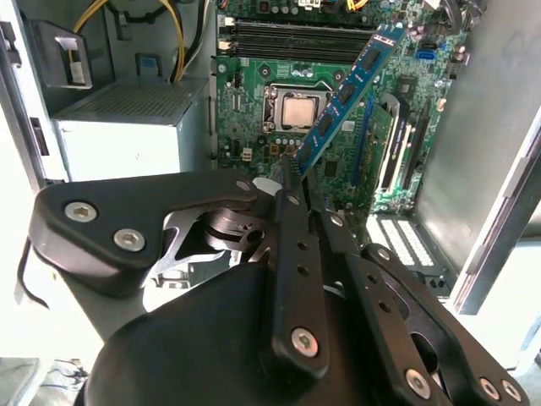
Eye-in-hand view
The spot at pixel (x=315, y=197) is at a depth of fourteen centimetres.
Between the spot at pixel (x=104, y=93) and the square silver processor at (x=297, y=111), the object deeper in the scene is the square silver processor at (x=297, y=111).
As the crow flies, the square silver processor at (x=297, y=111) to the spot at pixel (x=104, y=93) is nineteen centimetres.
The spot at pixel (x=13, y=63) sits nineteen centimetres from the camera.
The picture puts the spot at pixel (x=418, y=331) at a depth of ten centimetres.
